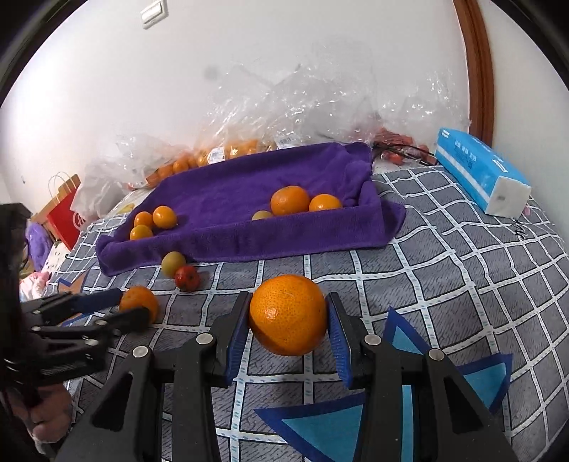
### pixel (259, 198) further than 10 cm from cam
Answer yes or no.
yes

### Tell me the distance from the camera to pixel (206, 199).
32.2 cm

### Camera-to-pixel (404, 240) range?
18.4 cm

### What distance separates pixel (187, 225) from the camera?
27.2 cm

### Judge whether pixel (301, 141) lies more than 55 cm away from the camera. Answer yes or no.
no

